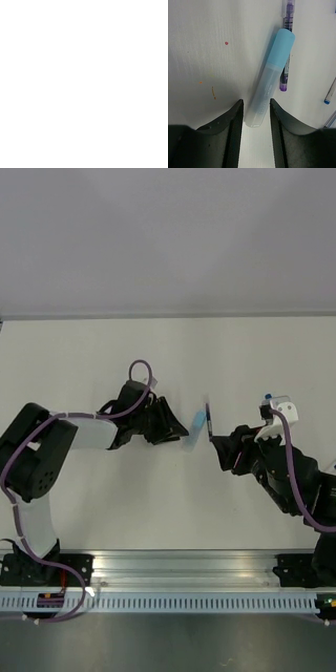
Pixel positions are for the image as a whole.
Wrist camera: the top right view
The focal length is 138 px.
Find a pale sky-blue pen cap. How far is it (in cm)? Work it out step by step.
Position in the image: (281, 47)
Edges: (275, 65), (287, 30)
Span in pixels = √((287 - 275)² + (65 - 30)²) = 37 px
Real span ≈ 4.0 cm
Depth = focal length · real span / span in pixels = 138 · 4.0 / 37 = 14.9 cm
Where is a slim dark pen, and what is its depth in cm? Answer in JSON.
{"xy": [284, 78], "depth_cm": 18.9}
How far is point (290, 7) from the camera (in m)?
0.155
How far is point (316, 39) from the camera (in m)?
0.242
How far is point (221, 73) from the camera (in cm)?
12.2
